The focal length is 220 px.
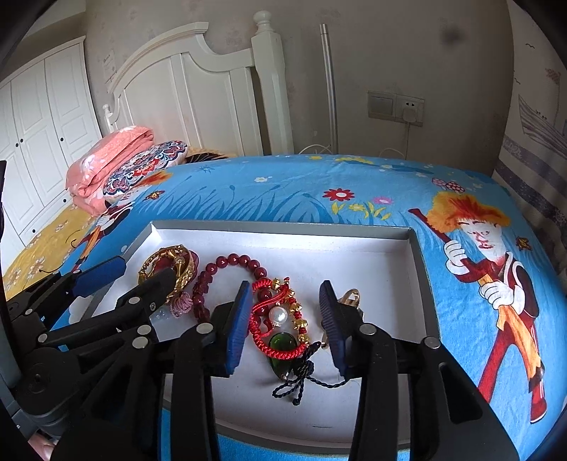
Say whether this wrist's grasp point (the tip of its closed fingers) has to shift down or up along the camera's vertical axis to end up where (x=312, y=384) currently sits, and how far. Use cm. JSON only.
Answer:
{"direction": "down", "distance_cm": 6.3}

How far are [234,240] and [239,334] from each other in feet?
0.476

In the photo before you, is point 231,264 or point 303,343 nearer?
point 303,343

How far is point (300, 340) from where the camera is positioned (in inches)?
5.37

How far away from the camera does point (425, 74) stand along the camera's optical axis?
0.399 m

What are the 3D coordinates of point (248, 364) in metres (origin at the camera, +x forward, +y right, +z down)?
(0.136, -0.026, 0.093)

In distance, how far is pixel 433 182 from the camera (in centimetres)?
28.9

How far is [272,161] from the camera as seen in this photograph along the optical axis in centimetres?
38.6

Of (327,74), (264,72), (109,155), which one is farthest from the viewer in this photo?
(109,155)

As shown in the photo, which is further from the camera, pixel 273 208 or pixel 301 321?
pixel 273 208

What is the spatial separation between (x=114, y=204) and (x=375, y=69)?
2.547 feet

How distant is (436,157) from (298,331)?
689 mm

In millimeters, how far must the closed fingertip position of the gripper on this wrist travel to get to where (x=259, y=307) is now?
37

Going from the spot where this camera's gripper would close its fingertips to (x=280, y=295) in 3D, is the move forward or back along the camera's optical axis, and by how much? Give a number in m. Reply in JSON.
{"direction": "forward", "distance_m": 0.036}

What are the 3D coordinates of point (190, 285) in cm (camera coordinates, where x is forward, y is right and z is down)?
(18.5, -8.8, 4.7)

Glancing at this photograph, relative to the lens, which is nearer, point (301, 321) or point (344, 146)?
point (301, 321)

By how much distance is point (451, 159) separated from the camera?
515 millimetres

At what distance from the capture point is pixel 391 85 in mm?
477

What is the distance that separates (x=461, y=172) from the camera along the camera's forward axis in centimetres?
31.2

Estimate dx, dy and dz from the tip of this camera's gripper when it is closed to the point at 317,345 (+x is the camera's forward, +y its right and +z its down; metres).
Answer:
(0.004, 0.021, 0.039)

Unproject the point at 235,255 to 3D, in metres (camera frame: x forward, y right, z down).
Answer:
(0.205, -0.047, 0.020)

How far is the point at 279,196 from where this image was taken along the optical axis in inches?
11.77

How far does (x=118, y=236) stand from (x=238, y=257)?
0.246m

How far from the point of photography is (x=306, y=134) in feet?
2.342

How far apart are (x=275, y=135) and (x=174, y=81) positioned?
22.97 inches

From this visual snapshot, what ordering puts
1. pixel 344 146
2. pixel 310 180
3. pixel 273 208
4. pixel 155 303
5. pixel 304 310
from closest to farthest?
pixel 155 303 → pixel 304 310 → pixel 273 208 → pixel 310 180 → pixel 344 146

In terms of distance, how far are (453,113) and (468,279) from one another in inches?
22.87
